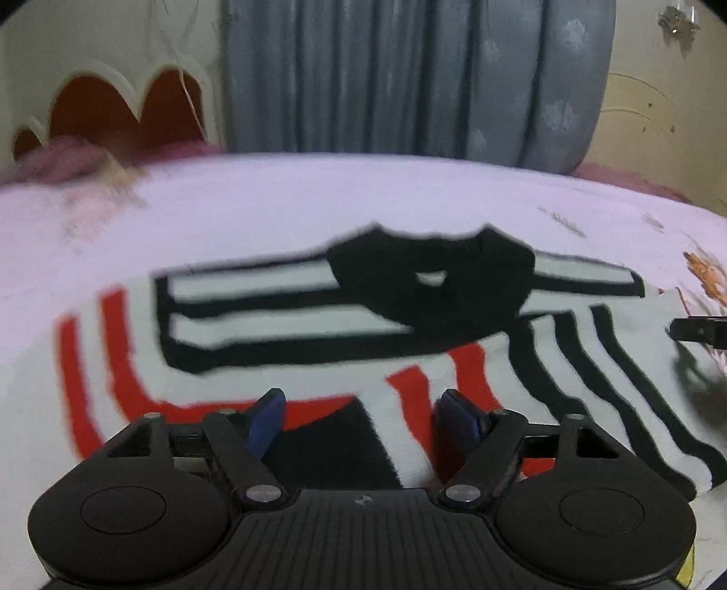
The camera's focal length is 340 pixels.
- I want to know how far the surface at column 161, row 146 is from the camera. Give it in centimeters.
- 118.2 centimetres
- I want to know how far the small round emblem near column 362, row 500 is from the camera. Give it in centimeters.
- 6.0 centimetres
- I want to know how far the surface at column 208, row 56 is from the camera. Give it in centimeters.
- 97.9 centimetres
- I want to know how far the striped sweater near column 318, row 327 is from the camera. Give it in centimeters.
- 17.9 centimetres
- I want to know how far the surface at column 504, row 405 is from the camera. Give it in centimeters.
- 15.0 centimetres
